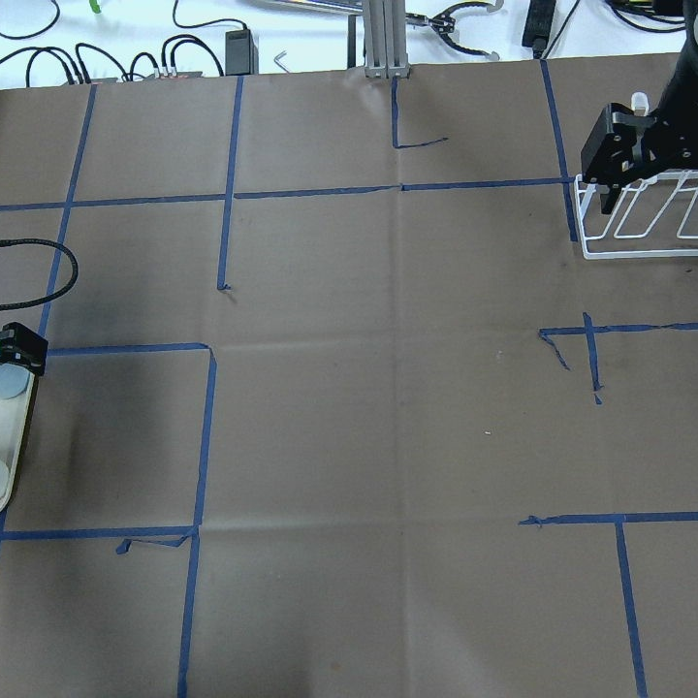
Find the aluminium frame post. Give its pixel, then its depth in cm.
(385, 54), 102.9 cm
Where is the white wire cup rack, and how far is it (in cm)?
(668, 215), 93.5 cm
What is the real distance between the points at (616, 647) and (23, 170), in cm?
104.5
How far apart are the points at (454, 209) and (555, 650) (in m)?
0.576
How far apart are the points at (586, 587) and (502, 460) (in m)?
0.167
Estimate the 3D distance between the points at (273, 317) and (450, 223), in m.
0.279
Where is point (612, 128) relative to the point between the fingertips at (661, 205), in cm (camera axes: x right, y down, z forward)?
-7.1, -3.4, -9.0
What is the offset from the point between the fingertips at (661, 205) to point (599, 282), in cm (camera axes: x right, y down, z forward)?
5.9, 3.0, 34.5
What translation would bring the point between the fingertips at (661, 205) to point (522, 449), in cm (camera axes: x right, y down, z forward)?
-6.2, 24.0, 26.0
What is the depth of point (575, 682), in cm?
71.2
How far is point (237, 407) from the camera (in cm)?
85.9
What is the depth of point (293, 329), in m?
0.900
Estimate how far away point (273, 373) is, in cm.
87.4
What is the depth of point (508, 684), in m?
0.711
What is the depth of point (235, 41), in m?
1.219
